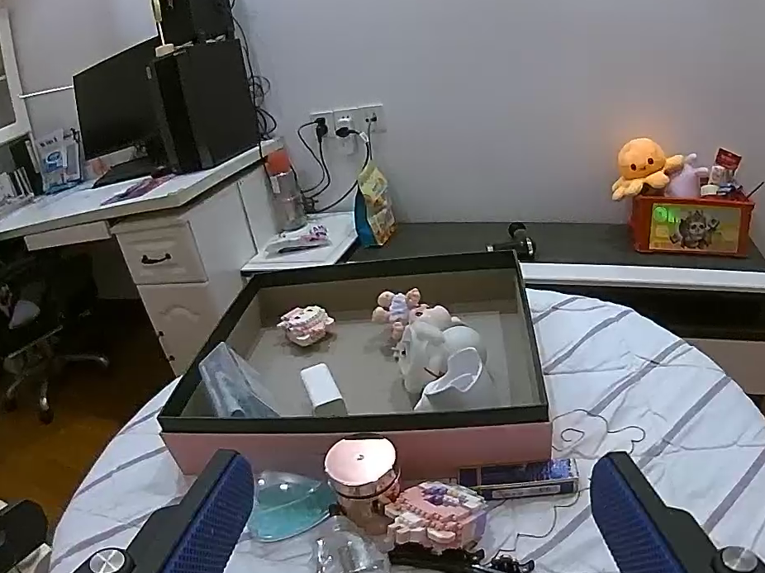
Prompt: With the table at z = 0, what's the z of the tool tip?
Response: approximately 6.5 inches

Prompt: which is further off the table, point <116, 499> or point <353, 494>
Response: point <353, 494>

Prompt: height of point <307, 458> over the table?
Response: approximately 0.8 inches

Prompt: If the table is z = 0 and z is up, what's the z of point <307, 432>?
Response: approximately 1.7 inches

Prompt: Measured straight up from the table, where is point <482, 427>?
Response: approximately 1.6 inches

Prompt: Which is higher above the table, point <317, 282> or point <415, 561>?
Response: point <317, 282>

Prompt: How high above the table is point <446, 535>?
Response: approximately 1.1 inches

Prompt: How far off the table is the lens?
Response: approximately 10.4 inches

